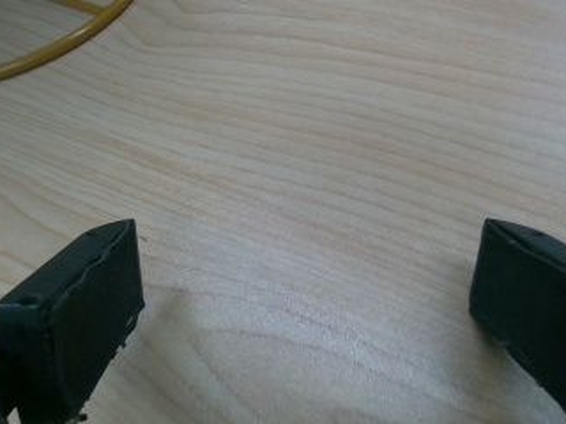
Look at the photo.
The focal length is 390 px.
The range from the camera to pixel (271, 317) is 10 cm.
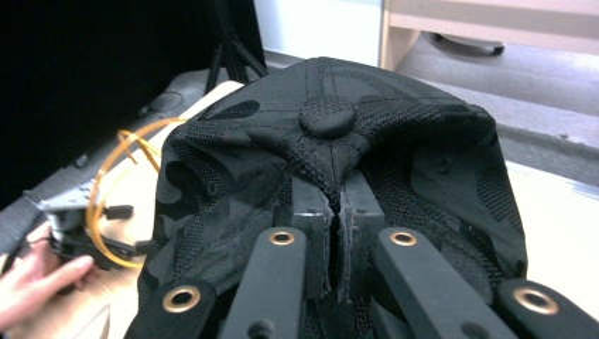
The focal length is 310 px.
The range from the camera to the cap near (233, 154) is 13 cm.
